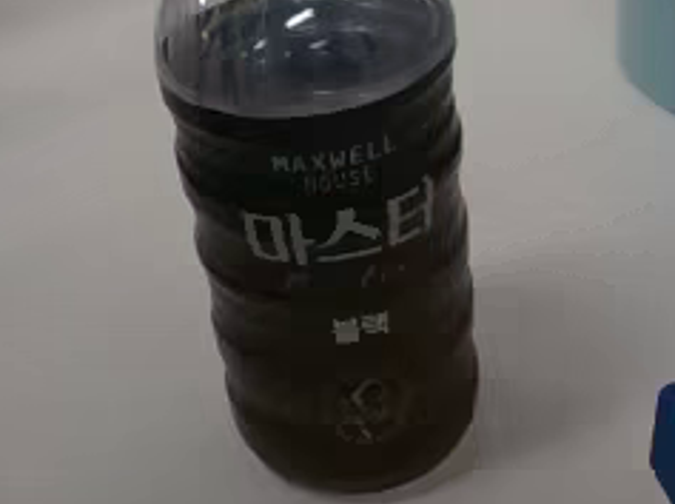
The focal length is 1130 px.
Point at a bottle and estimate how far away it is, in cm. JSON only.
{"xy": [303, 64], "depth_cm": 23.1}
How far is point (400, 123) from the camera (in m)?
0.238
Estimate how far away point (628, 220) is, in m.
0.373
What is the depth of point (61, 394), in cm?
34.4
